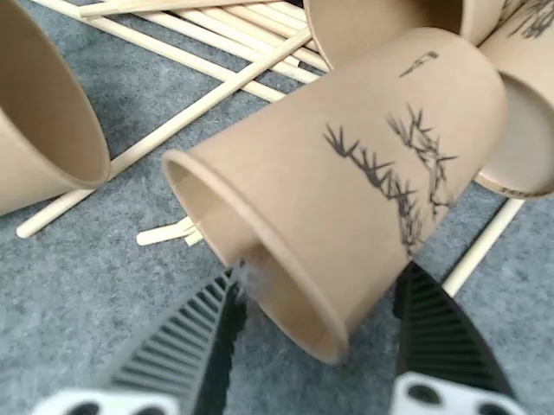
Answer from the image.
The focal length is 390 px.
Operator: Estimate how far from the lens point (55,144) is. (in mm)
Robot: 140 millimetres
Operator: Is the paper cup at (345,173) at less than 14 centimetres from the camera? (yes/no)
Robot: yes
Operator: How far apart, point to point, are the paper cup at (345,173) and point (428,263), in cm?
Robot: 9.4 centimetres
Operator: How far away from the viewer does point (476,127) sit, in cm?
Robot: 10.7 centimetres
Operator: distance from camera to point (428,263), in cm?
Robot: 16.1 centimetres
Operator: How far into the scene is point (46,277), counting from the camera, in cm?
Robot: 15.0 centimetres
